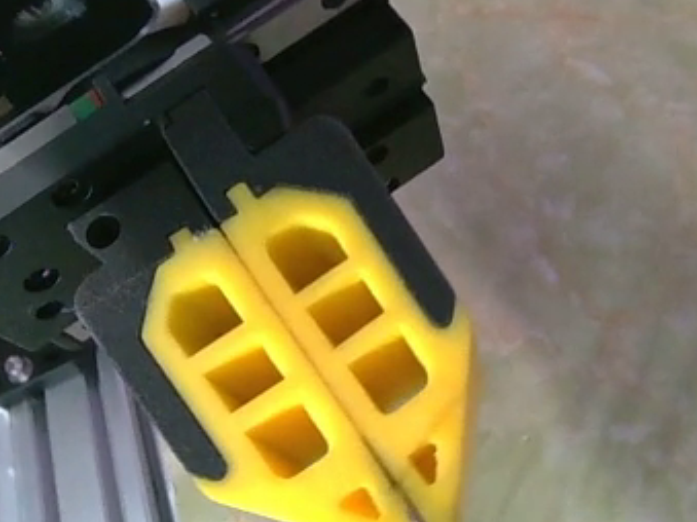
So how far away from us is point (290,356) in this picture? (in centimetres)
12.5cm
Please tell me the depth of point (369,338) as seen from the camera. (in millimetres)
126mm
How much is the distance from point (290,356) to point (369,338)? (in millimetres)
12mm
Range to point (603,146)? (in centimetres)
38.3cm
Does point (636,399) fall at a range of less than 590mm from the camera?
Yes
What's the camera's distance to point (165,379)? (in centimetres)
12.7cm
